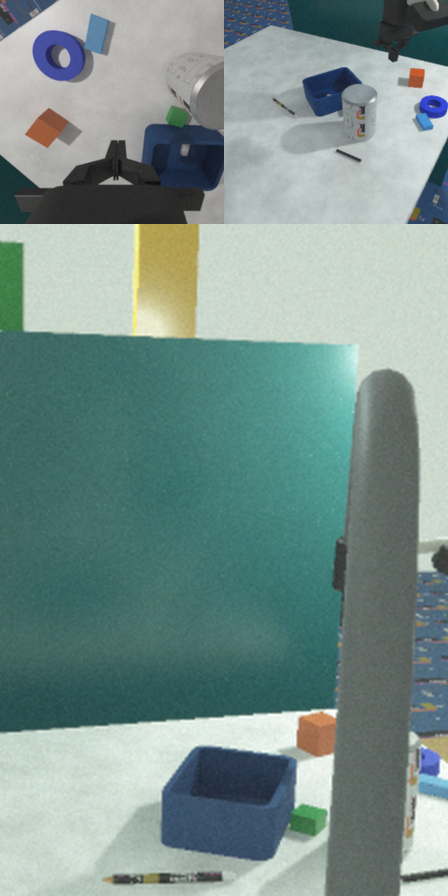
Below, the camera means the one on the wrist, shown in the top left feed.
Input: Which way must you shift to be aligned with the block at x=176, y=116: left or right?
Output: Should be right.
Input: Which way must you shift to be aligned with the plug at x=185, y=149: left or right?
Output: Should be right.
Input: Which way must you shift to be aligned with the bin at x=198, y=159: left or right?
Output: Should be right.
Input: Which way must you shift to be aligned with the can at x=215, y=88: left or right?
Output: Should be right.
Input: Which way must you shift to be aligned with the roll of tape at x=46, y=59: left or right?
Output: Should be left.
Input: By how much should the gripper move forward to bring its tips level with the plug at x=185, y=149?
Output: 127 millimetres more.
